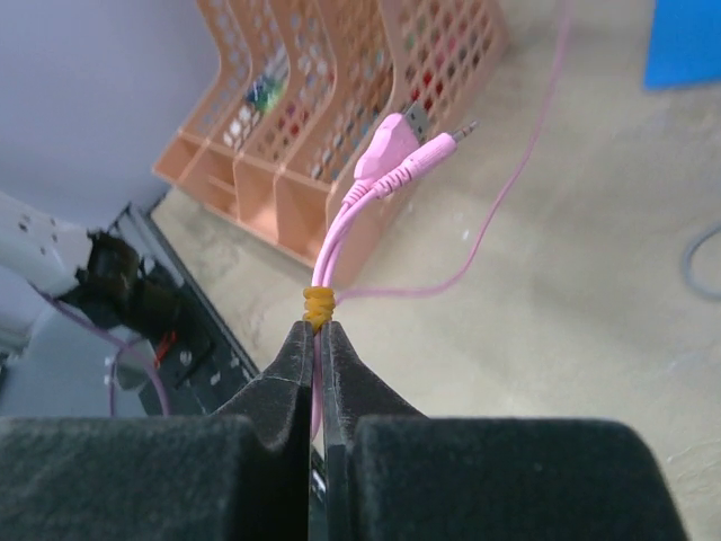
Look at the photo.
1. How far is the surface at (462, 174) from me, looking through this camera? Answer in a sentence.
From the viewpoint of this photo, the surface at (462, 174) is 48.3 centimeters away.
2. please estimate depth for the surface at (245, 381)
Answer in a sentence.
From the viewpoint of this photo, the surface at (245, 381) is 49.7 centimeters away.
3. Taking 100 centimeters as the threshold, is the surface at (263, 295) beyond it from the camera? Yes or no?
no
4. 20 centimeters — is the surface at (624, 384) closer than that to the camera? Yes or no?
no
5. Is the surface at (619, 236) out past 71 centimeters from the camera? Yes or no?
no
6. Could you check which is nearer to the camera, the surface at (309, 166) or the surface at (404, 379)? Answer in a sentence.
Weighing the surface at (309, 166) against the surface at (404, 379) for camera distance, the nearer is the surface at (404, 379).
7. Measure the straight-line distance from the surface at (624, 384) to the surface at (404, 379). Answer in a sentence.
Going straight from the surface at (624, 384) to the surface at (404, 379) covers 16.0 centimeters.
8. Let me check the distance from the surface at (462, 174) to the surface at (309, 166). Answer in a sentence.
Going straight from the surface at (462, 174) to the surface at (309, 166) covers 15.4 centimeters.
